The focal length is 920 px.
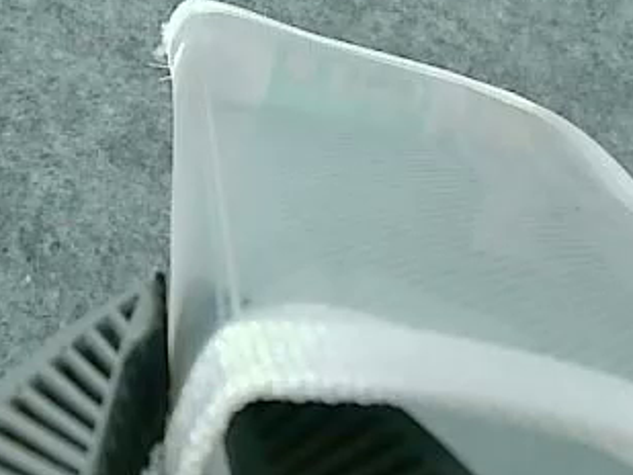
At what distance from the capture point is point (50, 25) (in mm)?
283

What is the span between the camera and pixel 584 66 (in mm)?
330

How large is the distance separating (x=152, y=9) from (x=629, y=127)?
168mm

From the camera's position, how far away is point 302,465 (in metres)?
0.101

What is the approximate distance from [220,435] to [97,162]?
0.181m

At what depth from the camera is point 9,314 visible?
0.860ft

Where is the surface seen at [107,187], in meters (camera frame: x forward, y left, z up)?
(0.276, 0.063, 0.015)

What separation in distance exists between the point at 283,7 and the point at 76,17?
0.225 ft

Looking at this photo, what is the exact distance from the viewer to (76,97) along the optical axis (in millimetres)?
280

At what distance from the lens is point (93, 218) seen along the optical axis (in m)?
0.274

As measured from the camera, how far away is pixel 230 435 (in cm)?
11.0

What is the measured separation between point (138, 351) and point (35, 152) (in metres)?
0.173

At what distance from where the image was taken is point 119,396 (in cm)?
10.9

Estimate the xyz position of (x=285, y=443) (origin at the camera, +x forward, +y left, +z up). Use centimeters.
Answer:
(10.5, 0.3, -2.3)
